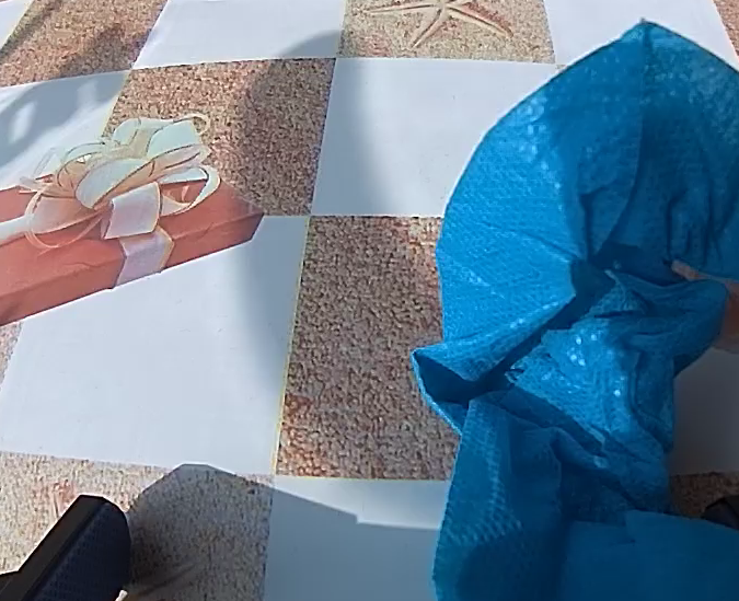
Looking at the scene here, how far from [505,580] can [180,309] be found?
0.305ft

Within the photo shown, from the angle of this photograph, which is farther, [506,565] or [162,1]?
[162,1]

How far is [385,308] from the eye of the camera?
14.0 cm

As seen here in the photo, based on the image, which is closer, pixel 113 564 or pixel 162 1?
pixel 113 564

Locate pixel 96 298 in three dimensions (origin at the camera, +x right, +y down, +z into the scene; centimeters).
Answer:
(-6.3, -0.1, 14.6)

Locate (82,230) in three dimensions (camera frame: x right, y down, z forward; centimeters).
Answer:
(-7.2, -1.8, 15.8)

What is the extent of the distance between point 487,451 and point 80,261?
0.365 ft

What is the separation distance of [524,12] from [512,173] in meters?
0.129

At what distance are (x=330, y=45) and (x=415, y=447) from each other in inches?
5.09

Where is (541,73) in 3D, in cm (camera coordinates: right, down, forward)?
(5.0, -6.7, 18.5)

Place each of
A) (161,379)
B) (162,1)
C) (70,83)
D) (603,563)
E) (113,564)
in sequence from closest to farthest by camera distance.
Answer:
(603,563) < (113,564) < (161,379) < (70,83) < (162,1)

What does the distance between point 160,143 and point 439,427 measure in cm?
10.9

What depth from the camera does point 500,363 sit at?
100mm

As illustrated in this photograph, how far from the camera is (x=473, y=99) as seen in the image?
0.179 m

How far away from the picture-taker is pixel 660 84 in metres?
0.093

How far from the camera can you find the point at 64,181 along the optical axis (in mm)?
169

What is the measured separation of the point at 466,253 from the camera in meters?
0.105

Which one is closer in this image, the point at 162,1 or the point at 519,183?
the point at 519,183

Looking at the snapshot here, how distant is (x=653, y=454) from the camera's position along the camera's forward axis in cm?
9.1

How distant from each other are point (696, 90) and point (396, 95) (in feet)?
0.328

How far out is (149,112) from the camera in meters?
0.183

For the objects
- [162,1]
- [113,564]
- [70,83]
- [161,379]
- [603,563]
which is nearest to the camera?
[603,563]

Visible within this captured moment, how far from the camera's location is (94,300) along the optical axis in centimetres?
14.5
